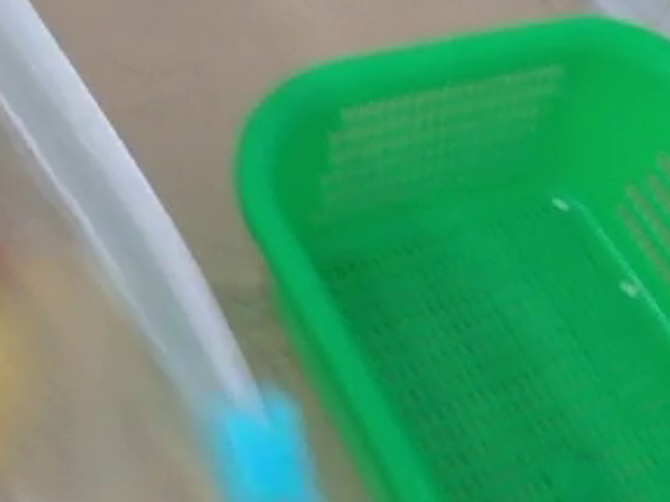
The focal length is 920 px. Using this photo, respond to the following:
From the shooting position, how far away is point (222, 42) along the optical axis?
514mm

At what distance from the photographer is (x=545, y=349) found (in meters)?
0.46

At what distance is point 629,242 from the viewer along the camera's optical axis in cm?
49.8

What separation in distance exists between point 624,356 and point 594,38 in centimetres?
15.9

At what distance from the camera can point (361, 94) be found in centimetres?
39.2

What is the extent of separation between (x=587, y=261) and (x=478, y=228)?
63 mm

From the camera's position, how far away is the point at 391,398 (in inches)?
16.37

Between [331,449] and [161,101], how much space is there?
0.668 feet

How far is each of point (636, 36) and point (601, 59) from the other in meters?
0.02

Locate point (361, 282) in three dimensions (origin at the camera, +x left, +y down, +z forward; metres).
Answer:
(-0.013, 0.015, 0.446)

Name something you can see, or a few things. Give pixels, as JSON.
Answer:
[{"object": "small blue slider", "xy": [264, 463]}]

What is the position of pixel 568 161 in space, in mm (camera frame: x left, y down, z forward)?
(-127, -48, 505)

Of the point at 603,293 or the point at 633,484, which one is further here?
the point at 603,293

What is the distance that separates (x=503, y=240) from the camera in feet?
1.60

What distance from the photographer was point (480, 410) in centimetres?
42.7

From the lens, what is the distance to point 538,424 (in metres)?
0.43

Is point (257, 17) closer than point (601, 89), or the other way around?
point (601, 89)

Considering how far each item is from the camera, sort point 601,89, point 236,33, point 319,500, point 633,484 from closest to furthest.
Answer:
point 319,500, point 633,484, point 601,89, point 236,33
